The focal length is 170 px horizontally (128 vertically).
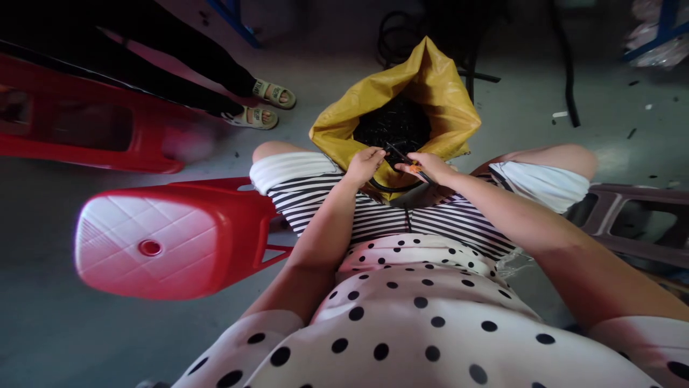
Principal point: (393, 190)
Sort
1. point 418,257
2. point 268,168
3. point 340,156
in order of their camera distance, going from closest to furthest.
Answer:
point 418,257
point 268,168
point 340,156

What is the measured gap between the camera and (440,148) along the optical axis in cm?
45.3

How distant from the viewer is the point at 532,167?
0.998 feet

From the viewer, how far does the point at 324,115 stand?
426 mm

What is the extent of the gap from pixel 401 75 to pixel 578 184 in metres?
0.532

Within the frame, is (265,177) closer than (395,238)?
No

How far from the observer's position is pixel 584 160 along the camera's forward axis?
0.304 m

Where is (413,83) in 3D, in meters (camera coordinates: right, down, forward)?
(0.068, -0.486, 0.580)

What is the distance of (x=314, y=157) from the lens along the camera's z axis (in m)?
0.371

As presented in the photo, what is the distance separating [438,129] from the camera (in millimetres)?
601

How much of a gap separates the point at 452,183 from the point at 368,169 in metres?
0.171

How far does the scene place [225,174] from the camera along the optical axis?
2.647ft

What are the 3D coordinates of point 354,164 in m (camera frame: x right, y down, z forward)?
(-0.082, -0.076, 0.355)

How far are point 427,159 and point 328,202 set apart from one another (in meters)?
0.227

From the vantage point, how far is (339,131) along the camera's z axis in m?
0.501

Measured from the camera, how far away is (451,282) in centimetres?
19.6

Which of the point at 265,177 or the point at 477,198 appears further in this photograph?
the point at 265,177

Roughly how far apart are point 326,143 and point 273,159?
142mm

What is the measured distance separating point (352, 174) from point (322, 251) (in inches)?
7.54

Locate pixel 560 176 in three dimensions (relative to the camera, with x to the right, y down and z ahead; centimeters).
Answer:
(28.6, -3.5, 29.2)

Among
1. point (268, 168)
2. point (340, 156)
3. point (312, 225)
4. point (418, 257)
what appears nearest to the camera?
point (418, 257)

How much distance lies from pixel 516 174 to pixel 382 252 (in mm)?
305
